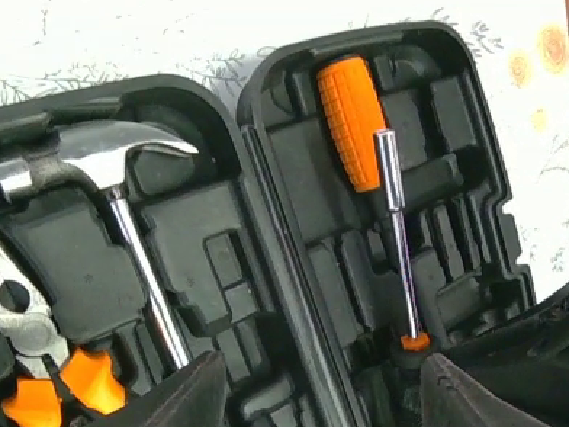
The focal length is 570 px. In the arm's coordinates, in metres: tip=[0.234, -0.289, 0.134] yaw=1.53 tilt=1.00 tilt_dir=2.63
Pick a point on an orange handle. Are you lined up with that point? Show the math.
Orange handle: pixel (351, 105)
Spot straight below the gripper: (182, 333)
Gap right in the image ~ 0.080 m
Gap up in the image ~ 0.104 m
Image right, in the arm's axes = (cos(yaw), sin(yaw)) = (cos(1.53), sin(1.53)) = (0.041, 0.999)
Image up, in the arm's axes = (-sin(yaw), cos(yaw)) = (-0.999, 0.041)
Move = gap right * image right + gap up * image up = 0.080 * (0.041, 0.999) + 0.104 * (-0.999, 0.041) = (-0.101, 0.084) m
Goal = tip + move = (0.234, -0.289) + (-0.101, 0.084) = (0.133, -0.205) m
Length of the move = sqrt((-0.101)**2 + 0.084**2) = 0.131 m
Lined up (within 0.02 m)? 0.131 >= 0.02, so no
